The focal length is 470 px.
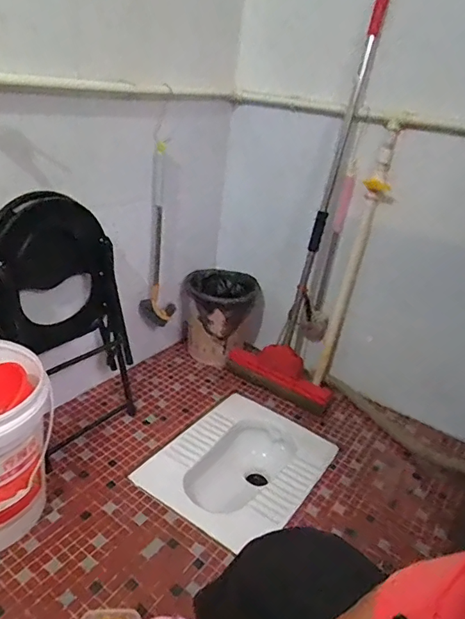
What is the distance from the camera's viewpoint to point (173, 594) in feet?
2.99

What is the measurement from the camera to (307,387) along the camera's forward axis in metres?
1.44

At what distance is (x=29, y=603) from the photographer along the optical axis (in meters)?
0.86

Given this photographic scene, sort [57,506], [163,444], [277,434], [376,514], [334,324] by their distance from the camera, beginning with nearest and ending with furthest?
[57,506] → [376,514] → [163,444] → [277,434] → [334,324]

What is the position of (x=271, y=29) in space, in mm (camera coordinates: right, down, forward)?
(122, -890, 1533)

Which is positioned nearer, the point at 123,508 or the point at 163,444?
the point at 123,508

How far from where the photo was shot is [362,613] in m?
0.31

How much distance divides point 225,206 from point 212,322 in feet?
1.31

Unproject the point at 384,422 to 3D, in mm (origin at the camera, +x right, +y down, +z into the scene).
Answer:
(462, 344, 1431)

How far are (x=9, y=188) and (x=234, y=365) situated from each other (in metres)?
0.88

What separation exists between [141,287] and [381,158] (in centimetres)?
79.9

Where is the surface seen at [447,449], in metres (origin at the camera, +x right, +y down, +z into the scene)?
(0.601, 0.394, 1.321)

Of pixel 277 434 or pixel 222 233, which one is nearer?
pixel 277 434

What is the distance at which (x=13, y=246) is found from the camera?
103.1cm

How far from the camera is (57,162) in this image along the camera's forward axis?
1.07 m

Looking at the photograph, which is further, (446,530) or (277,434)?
(277,434)

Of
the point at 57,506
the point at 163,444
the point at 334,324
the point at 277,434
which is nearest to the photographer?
the point at 57,506

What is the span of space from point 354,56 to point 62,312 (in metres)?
0.98

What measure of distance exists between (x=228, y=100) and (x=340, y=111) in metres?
0.36

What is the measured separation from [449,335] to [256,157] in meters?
0.84

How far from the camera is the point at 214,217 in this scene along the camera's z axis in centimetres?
164.2

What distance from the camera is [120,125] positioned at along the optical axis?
1.16 m

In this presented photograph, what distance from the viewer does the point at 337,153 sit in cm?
123.1
